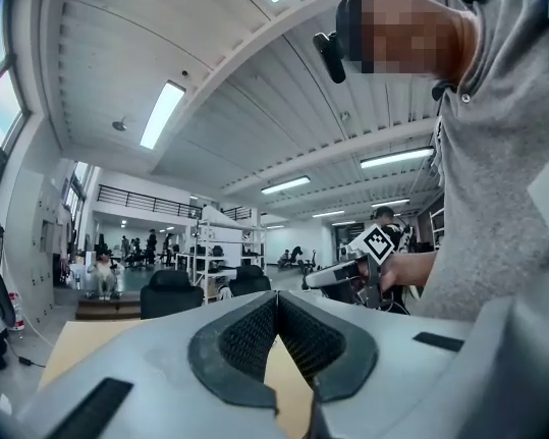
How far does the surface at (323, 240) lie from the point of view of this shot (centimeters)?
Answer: 482 cm
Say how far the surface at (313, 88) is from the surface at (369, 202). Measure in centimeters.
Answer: 431 cm
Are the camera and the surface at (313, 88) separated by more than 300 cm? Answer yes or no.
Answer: no
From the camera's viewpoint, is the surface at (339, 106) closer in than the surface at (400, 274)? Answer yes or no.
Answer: no
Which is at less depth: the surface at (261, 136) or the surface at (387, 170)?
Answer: the surface at (261, 136)
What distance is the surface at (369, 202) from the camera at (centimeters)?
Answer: 461 cm
